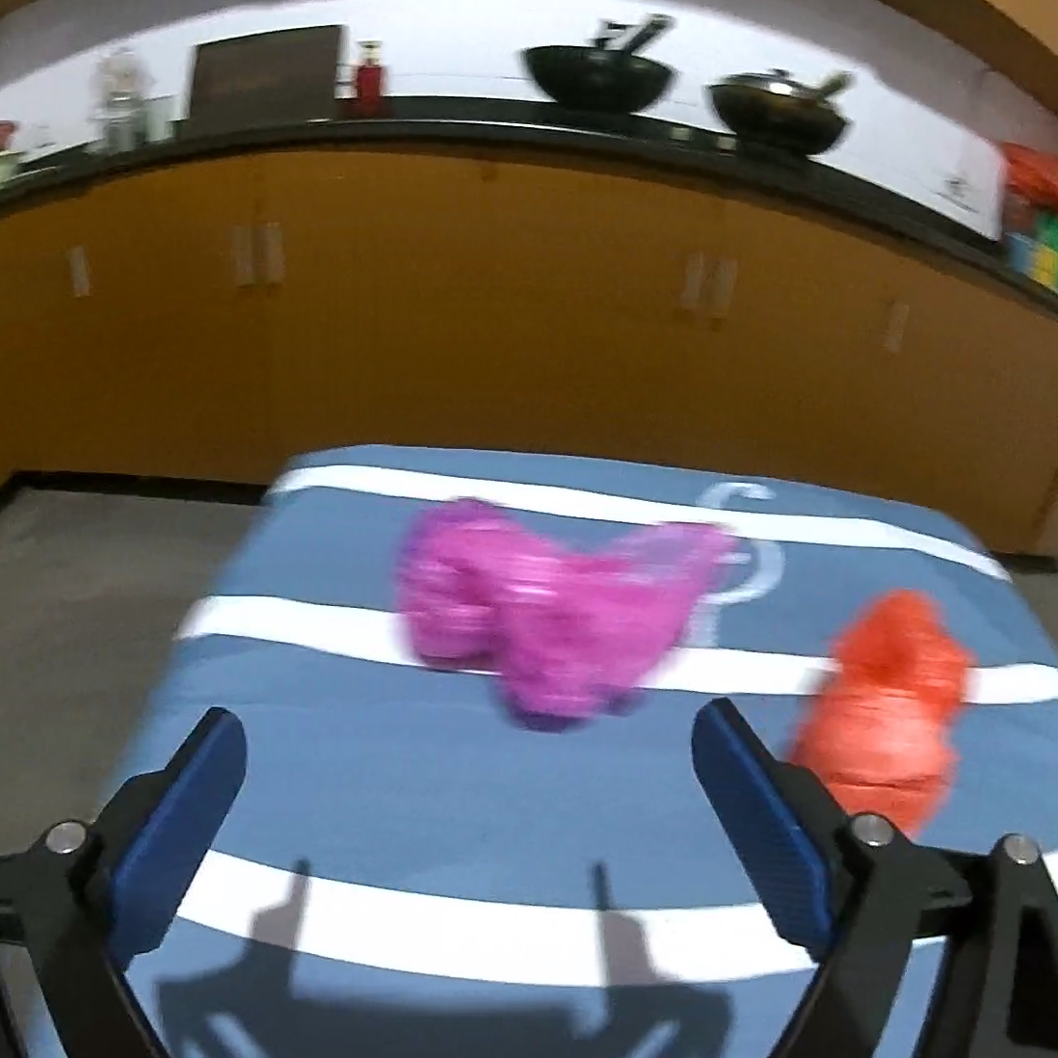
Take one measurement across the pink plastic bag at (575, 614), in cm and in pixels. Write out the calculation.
Actual size ≈ 12.2 cm
Edges: (399, 596), (682, 626)
Size in pixels = √((682 - 399)² + (626 - 596)²) = 285 px
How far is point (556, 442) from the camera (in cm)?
108.2
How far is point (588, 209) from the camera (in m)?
0.828
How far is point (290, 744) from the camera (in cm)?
21.8
